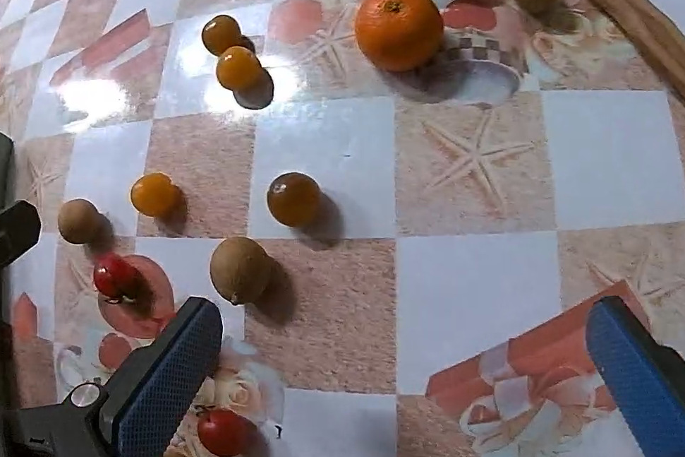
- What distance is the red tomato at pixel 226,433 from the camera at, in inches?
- I'd estimate 5.6 inches.
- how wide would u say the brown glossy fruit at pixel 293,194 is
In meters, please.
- Probably around 0.022 meters.
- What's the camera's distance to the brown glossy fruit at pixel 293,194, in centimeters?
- About 16.5 centimeters.
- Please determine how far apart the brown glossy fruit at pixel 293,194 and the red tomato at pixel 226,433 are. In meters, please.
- ~0.102 meters
